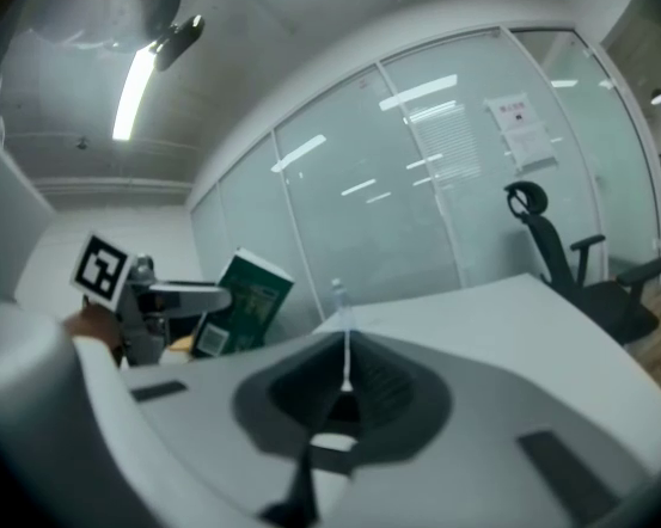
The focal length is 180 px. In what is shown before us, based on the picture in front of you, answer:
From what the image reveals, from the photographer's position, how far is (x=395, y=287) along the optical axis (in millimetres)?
1132

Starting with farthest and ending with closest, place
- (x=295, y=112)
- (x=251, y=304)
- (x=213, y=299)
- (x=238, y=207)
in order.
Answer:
(x=238, y=207) → (x=295, y=112) → (x=251, y=304) → (x=213, y=299)

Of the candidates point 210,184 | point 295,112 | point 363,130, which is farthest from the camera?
point 210,184

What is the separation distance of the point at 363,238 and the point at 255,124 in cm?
166.1

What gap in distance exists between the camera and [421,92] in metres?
0.76

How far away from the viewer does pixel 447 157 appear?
0.80 m

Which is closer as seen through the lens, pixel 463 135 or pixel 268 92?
pixel 463 135

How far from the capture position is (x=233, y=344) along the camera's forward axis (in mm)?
218

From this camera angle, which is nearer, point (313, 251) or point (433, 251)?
point (433, 251)

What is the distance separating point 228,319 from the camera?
21.1 centimetres

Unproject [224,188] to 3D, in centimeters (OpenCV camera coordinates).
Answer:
(-130.1, -88.5, 189.7)

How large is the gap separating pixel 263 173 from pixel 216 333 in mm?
1694

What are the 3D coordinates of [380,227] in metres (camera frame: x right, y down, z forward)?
(0.322, -0.233, 1.101)

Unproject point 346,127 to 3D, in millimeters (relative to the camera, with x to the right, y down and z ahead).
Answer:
(95, -973, 1062)

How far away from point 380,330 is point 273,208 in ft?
4.45

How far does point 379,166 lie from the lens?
3.334 ft

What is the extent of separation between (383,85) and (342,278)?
56.87 inches

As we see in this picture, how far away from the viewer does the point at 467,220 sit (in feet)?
2.73

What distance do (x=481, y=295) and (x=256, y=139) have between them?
2.14 meters

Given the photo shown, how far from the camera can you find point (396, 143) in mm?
930

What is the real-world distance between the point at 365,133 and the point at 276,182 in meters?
0.86

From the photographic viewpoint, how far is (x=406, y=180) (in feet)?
3.13

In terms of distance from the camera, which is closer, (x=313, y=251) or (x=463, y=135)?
(x=463, y=135)
